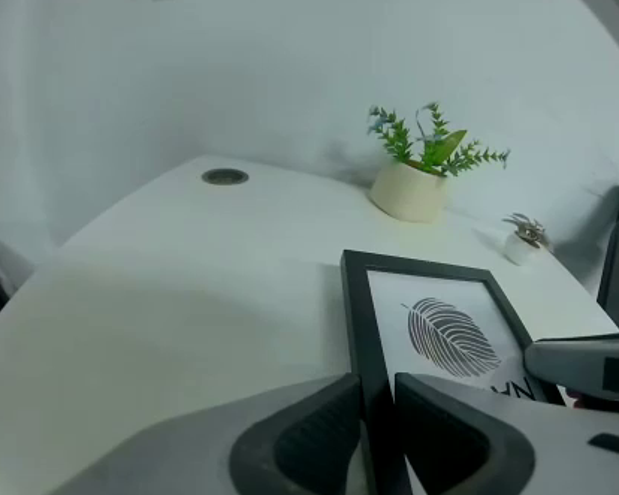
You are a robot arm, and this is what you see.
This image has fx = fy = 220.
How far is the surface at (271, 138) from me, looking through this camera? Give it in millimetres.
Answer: 399
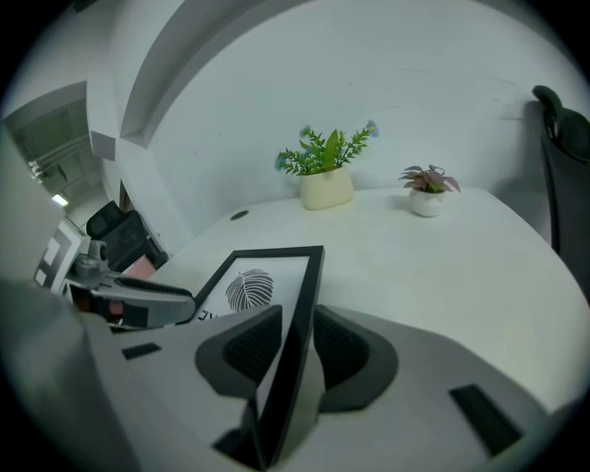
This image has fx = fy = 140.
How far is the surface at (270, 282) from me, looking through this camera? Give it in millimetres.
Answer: 150
